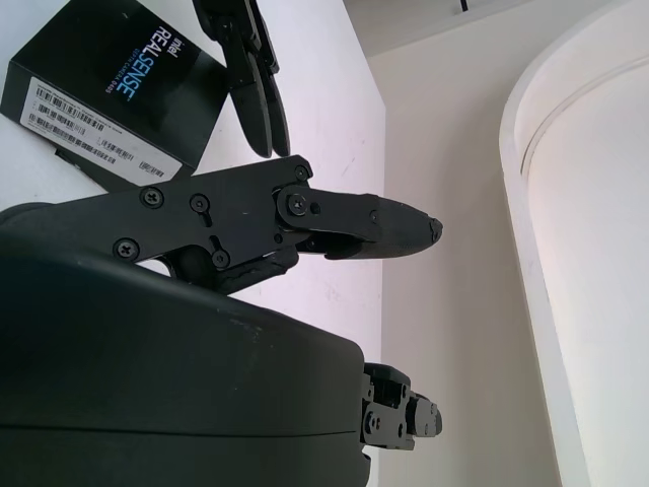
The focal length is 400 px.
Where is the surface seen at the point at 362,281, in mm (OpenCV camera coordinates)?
(50, 62, 671)

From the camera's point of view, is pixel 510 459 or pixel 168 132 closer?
pixel 168 132

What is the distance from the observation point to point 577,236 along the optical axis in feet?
2.165

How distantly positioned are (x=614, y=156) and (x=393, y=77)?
1.769 ft

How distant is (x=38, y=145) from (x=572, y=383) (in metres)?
0.666

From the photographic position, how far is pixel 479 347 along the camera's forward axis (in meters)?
0.639

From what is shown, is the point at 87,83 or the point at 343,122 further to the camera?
the point at 343,122

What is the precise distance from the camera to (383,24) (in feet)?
3.750

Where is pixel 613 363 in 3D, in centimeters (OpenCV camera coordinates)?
(39.5, 16.8, 55.7)

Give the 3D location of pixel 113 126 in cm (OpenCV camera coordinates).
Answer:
(-11.8, -6.3, 21.2)

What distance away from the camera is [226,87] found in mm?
270

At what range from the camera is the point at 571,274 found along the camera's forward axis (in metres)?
0.636

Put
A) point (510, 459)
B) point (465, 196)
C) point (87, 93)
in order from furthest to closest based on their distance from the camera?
point (465, 196)
point (510, 459)
point (87, 93)

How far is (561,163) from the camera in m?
0.734

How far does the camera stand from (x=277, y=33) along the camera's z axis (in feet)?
1.706

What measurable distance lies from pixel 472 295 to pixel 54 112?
631 mm

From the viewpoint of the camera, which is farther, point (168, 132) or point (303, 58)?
point (303, 58)

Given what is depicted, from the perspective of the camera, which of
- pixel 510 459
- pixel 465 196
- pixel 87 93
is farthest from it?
pixel 465 196

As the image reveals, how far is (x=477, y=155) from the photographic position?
31.66 inches

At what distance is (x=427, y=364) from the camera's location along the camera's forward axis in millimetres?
663

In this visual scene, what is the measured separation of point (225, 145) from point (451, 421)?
1.698ft

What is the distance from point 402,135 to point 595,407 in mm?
638

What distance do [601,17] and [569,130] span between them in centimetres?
21.2
